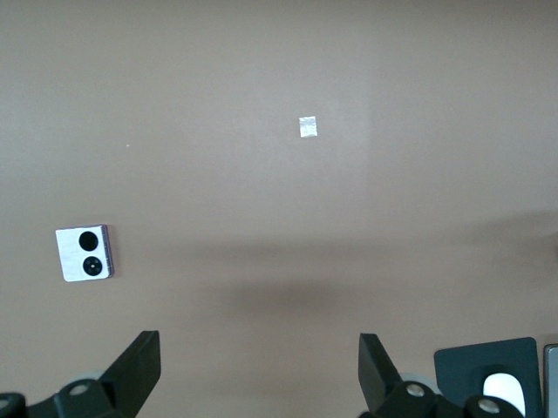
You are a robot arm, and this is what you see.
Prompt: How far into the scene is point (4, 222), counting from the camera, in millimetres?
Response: 537 mm

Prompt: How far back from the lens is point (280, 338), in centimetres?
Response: 54.5 cm

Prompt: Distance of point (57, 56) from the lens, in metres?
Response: 0.507 m

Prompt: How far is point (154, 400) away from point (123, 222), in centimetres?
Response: 30.4 cm

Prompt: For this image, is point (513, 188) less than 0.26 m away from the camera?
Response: no

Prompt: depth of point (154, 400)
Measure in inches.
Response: 22.2 in

